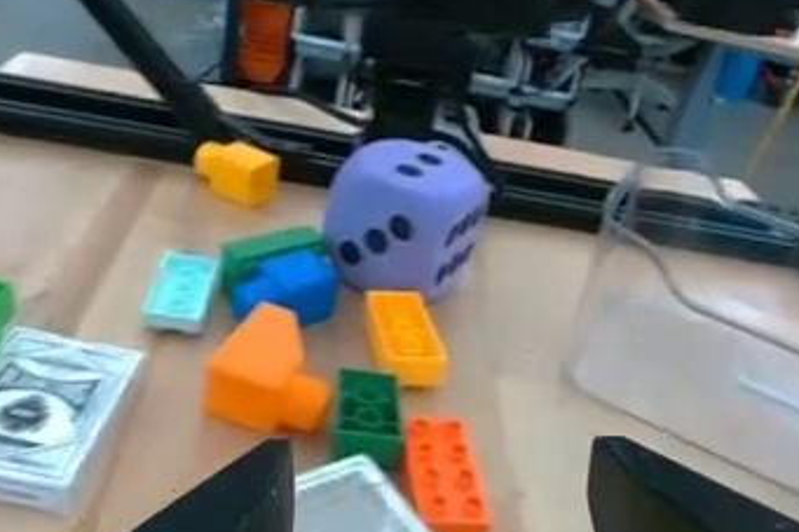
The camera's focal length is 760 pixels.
the light blue brick located at (179, 301) axial distance ahead of gripper (metres)	0.311
the orange brick located at (444, 481) vertical offset from gripper line, end-effector frame (metres; count down as positive)	0.124
the purple dotted die distance from viewpoint (metres)	0.442
fingertip approach distance the orange brick located at (444, 481) (metres)	0.198
required lateral move for the orange brick located at (444, 481)	right
